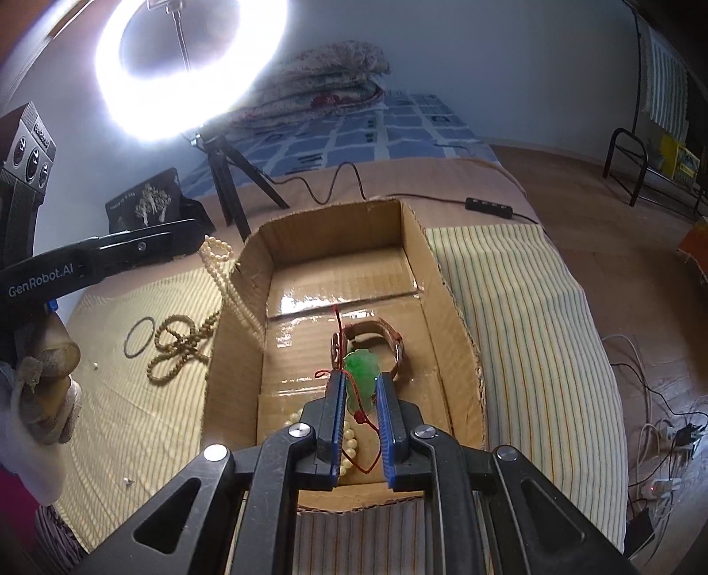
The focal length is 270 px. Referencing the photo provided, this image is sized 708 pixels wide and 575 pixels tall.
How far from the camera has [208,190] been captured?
24.16 inches

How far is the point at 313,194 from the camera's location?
0.442 meters

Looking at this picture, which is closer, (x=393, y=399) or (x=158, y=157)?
(x=393, y=399)

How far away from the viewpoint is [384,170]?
45.4 cm

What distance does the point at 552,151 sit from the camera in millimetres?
1203

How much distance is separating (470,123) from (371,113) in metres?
0.798

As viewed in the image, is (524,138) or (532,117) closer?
(532,117)

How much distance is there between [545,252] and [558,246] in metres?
0.666

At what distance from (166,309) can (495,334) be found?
40.8cm

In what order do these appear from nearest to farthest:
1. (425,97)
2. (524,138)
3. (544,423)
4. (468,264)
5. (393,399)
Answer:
(393,399), (544,423), (468,264), (425,97), (524,138)

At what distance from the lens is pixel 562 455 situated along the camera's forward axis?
5.77 inches

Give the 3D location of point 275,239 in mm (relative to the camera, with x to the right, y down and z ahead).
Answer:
(-90, -77, 293)

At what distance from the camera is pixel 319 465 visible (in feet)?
0.227

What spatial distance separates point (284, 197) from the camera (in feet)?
1.503

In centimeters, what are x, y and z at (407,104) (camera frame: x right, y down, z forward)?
(22.3, -87.2, 92.0)

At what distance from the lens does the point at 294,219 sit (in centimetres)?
27.8

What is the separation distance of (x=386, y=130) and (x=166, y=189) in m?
0.612
